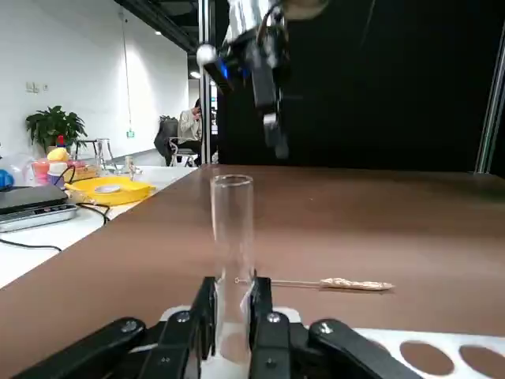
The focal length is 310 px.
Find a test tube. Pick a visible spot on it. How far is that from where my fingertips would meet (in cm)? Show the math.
Where the fingertips would meet: pixel (237, 293), depth ≈ 15.6 cm
Test tube: pixel (230, 189), depth ≈ 12.8 cm
Ahead = object depth − fingertip depth = 12.8 − 15.6 = -2.8 cm
Right of the fingertips ≈ -0.1 cm
Down from the fingertips ≈ -5.2 cm
Total distance = √(ahead² + right² + down²) = √((-2.8)² + (-0.1)² + (-5.2)²) = 5.9 cm
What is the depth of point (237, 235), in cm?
13.3
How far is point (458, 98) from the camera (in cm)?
120.3
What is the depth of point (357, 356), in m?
0.087
